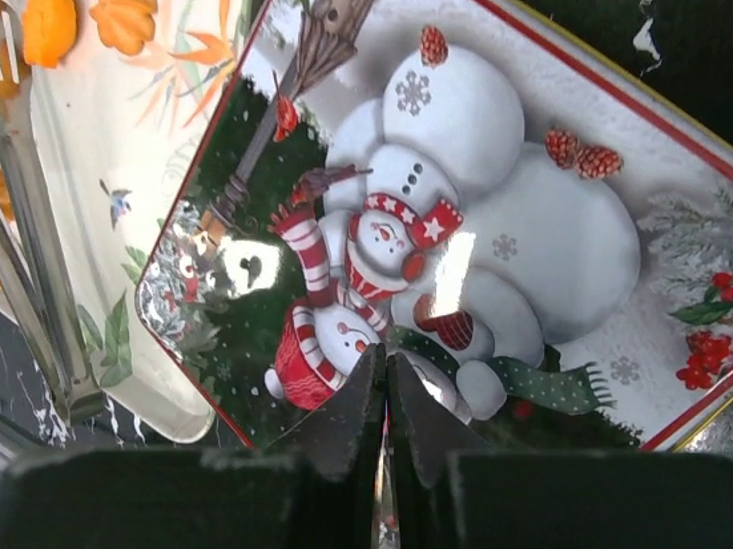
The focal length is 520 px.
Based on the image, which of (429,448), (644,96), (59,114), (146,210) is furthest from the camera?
(59,114)

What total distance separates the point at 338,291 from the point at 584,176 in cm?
8.0

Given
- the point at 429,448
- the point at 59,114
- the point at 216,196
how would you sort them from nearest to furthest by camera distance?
the point at 429,448
the point at 216,196
the point at 59,114

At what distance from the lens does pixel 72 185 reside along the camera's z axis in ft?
1.134

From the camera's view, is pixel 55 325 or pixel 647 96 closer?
pixel 647 96

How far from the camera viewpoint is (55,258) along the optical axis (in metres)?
0.345

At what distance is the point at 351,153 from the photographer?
0.509 ft

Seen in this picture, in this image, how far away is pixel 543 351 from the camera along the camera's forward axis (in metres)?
0.131

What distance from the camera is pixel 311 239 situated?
168mm

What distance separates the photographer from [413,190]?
14.6 centimetres

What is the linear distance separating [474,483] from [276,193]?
0.146 metres

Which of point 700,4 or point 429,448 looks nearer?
point 429,448

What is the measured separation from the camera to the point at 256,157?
0.576 feet

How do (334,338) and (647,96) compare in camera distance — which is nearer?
(647,96)

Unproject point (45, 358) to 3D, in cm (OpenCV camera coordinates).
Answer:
(-21.1, 5.5, 34.8)

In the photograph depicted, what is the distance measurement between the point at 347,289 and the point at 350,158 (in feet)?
0.129

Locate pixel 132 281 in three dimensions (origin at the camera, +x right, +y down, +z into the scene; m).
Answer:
(-0.148, 0.004, 0.334)

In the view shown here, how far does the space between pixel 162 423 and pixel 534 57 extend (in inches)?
12.06

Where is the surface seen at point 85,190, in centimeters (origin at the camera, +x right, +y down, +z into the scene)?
(-17.8, -5.3, 33.9)

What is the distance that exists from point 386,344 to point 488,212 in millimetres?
52

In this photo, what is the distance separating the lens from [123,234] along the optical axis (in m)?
0.328

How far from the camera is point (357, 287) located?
161 millimetres
